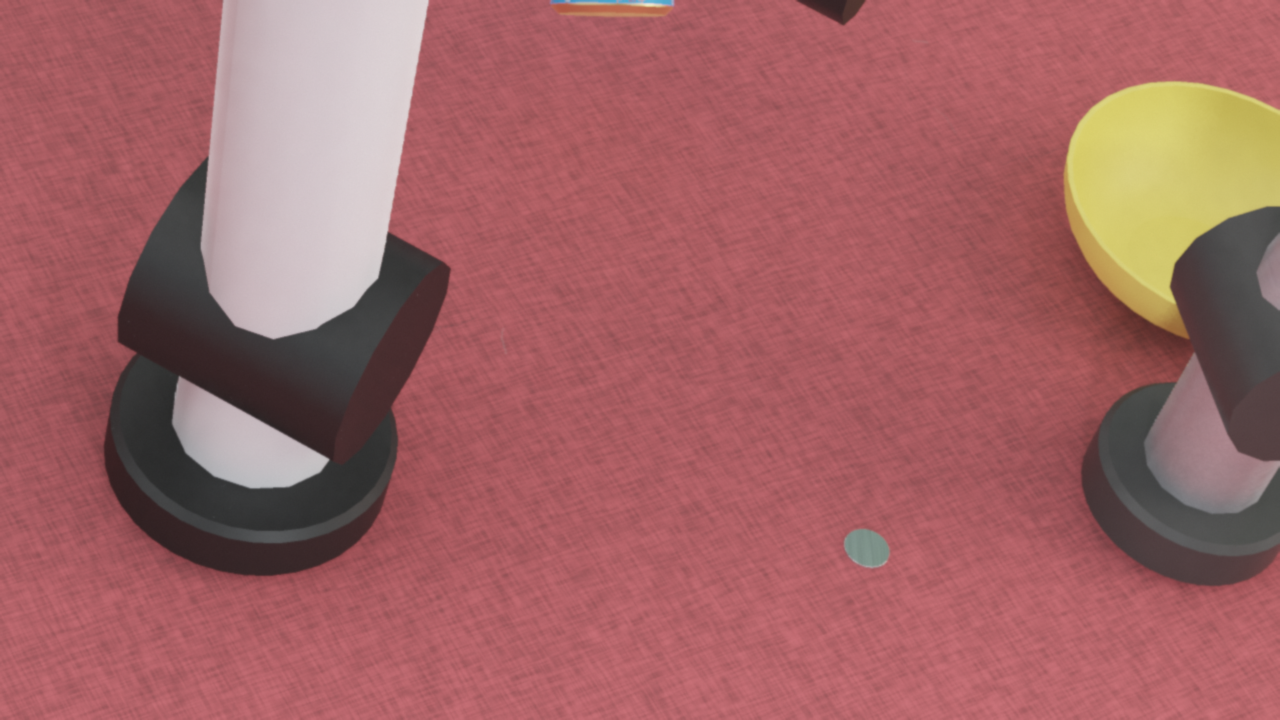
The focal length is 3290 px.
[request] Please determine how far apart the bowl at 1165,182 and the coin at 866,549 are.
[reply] About 0.35m
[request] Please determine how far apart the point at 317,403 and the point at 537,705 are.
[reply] About 0.20m
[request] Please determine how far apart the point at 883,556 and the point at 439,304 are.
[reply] About 0.28m
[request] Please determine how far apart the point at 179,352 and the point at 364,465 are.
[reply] About 0.13m
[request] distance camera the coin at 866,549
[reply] About 1.69m
